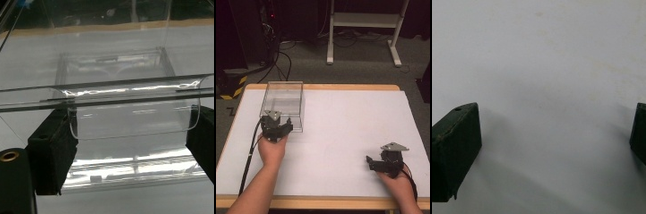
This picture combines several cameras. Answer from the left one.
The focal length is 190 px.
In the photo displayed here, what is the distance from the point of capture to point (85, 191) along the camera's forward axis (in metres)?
0.166

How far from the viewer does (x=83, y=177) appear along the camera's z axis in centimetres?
16.8

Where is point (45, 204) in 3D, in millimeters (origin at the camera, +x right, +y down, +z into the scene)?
(-51, 81, 162)

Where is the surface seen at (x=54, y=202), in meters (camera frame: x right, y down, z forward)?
(-0.043, 0.080, 0.162)

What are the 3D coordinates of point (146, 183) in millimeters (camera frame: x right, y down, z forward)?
(34, 66, 166)

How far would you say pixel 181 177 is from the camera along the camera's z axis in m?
0.166

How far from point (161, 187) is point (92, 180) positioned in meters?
0.060

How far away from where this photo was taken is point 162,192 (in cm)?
16.1

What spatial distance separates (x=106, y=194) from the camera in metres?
0.163

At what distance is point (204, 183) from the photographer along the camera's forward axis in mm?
163

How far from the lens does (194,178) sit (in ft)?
0.540

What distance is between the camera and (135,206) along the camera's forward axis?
15.6 cm

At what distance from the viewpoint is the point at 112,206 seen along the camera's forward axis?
157mm

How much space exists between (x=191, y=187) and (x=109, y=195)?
0.070 metres
